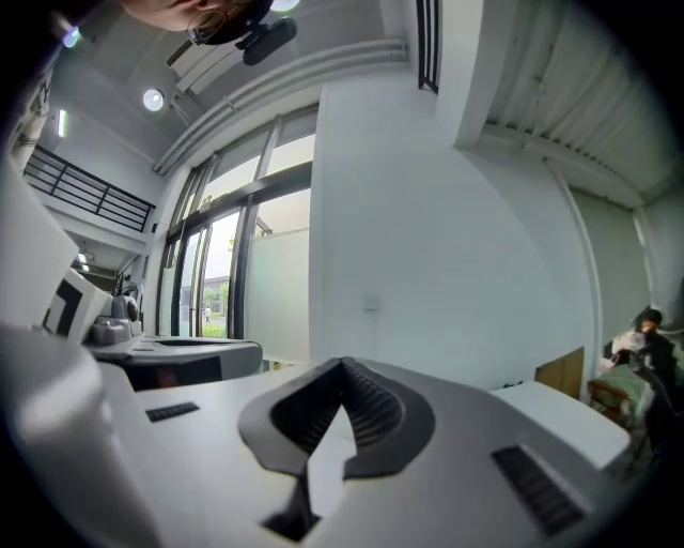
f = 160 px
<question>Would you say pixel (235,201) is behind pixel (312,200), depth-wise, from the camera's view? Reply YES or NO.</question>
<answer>YES</answer>
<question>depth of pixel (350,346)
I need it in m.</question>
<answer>0.849</answer>
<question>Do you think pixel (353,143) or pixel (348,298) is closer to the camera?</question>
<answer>pixel (348,298)</answer>
